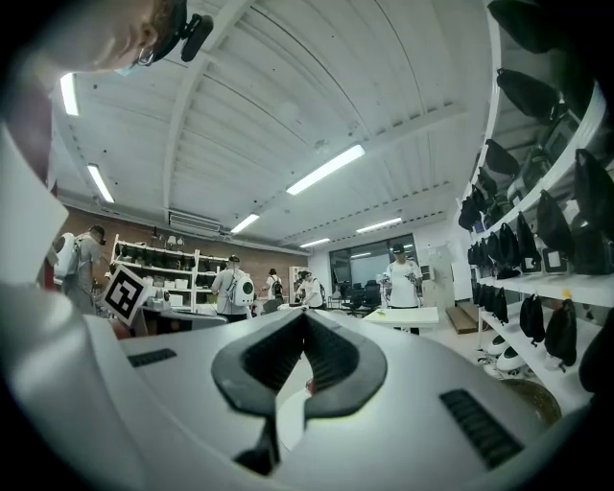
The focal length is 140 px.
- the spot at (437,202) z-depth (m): 3.013
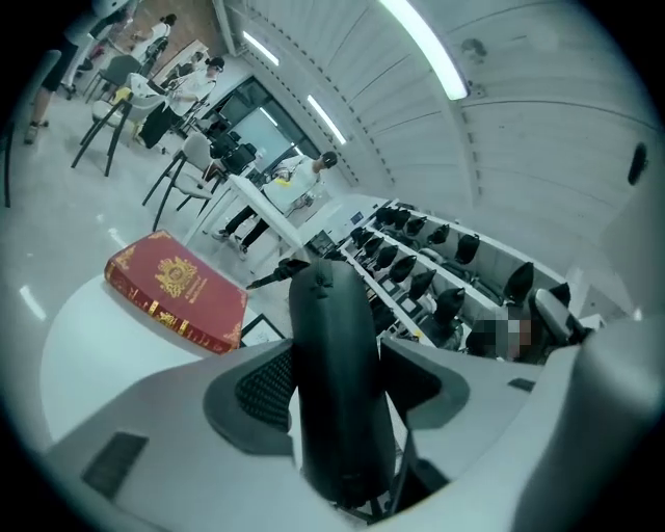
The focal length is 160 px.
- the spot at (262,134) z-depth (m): 3.402
